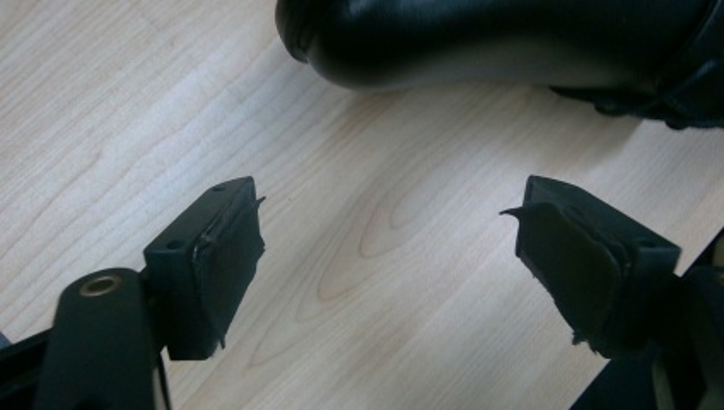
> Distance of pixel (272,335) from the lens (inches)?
~7.1 inches
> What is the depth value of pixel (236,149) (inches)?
~7.4 inches
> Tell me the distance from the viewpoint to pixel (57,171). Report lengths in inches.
~7.1 inches
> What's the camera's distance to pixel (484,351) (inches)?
~7.4 inches
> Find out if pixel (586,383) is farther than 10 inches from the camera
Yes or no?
No
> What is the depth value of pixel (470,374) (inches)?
~7.3 inches
